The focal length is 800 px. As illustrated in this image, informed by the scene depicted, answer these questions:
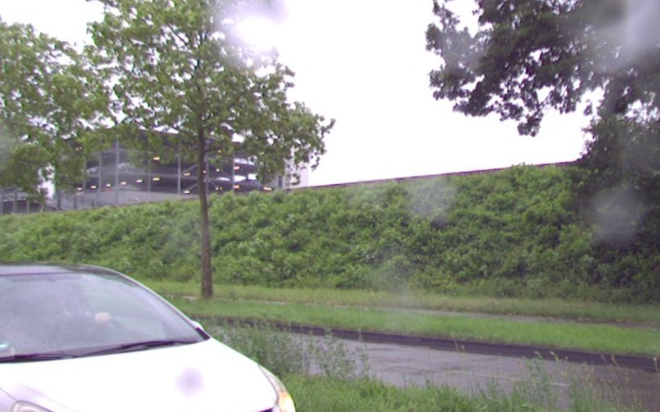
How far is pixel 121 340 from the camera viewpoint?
4.83m

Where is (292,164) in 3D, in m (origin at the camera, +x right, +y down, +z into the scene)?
(-1.13, -1.29, 26.04)

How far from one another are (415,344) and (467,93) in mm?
11214

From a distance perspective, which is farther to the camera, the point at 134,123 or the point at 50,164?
the point at 50,164

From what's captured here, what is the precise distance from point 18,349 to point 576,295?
23.4 m

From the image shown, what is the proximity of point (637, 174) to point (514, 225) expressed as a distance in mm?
13014

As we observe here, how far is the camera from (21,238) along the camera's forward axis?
218ft

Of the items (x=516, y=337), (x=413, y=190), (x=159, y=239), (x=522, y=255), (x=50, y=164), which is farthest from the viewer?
(x=159, y=239)

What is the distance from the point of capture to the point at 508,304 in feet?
81.7

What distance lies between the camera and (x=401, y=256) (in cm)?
3516

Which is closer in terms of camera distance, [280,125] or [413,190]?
[280,125]

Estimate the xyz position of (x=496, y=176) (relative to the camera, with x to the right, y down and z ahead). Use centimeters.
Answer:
(802, -139, 3807)

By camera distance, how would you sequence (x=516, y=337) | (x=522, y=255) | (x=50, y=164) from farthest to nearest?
(x=50, y=164), (x=522, y=255), (x=516, y=337)

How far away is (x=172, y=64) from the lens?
72.0 feet

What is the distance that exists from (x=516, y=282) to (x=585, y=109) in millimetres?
9462

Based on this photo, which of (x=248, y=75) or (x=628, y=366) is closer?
(x=628, y=366)

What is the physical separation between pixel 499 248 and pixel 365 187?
14.5m

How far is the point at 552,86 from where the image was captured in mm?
24984

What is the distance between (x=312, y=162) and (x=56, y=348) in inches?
809

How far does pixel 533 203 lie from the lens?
110ft

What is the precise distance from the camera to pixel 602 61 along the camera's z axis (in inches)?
765

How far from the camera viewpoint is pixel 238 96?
72.5 ft

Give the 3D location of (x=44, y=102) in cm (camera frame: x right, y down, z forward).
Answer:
(-1291, -456, 3820)
